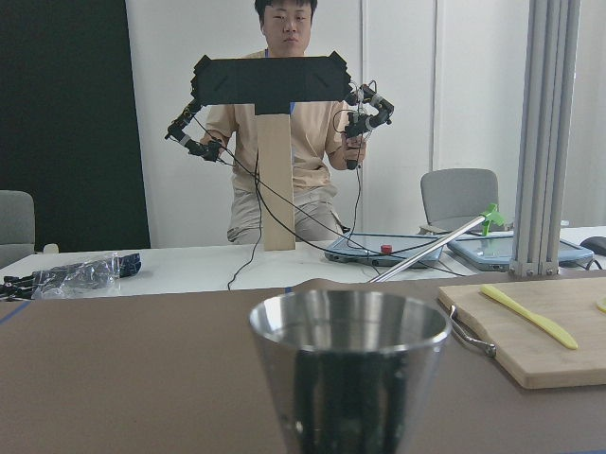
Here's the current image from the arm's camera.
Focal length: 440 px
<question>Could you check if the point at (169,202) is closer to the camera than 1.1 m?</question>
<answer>No.</answer>
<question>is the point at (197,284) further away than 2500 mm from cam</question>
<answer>No.</answer>
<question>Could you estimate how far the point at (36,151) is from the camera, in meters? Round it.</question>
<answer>~2.32 m.</answer>
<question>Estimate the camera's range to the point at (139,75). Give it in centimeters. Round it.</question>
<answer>~237 cm.</answer>
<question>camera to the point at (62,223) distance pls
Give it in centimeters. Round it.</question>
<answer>~241 cm.</answer>
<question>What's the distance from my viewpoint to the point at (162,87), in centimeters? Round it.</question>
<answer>~240 cm.</answer>
